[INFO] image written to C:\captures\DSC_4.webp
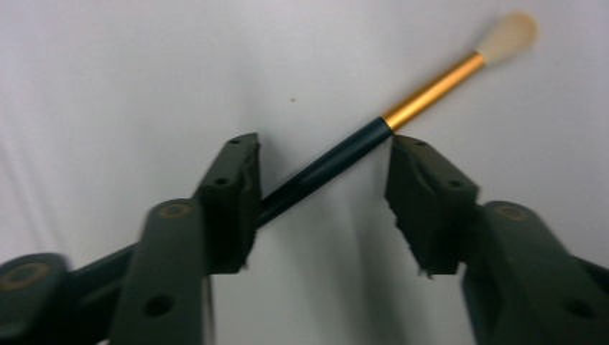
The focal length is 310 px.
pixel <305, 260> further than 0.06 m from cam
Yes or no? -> Yes
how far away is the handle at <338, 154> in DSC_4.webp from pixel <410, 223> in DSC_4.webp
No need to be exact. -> 0.03 m
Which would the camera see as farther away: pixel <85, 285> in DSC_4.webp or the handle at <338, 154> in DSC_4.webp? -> The handle at <338, 154> in DSC_4.webp
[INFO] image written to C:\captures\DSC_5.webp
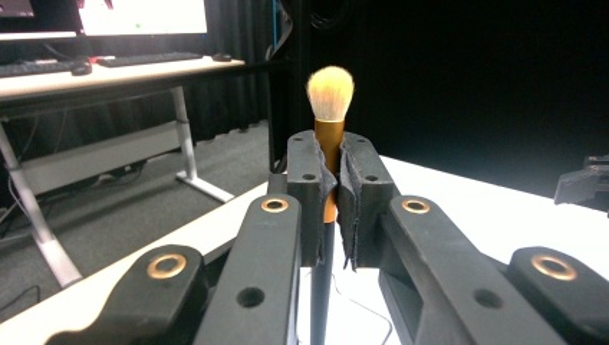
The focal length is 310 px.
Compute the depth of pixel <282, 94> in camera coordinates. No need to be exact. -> 1.47 m
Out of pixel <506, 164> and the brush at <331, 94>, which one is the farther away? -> Pixel <506, 164>
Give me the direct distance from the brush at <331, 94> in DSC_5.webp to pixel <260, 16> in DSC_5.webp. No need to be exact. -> 2.68 m
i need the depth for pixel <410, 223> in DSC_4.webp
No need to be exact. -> 0.08 m
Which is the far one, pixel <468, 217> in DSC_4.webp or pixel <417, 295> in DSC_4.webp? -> Pixel <417, 295> in DSC_4.webp
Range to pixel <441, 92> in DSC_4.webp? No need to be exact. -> 0.10 m
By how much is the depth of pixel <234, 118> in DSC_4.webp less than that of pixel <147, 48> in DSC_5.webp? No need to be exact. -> 1.67 m
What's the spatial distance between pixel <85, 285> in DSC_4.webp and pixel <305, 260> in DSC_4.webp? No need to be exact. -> 0.07 m
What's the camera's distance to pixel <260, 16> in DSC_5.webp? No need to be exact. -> 2.47 m
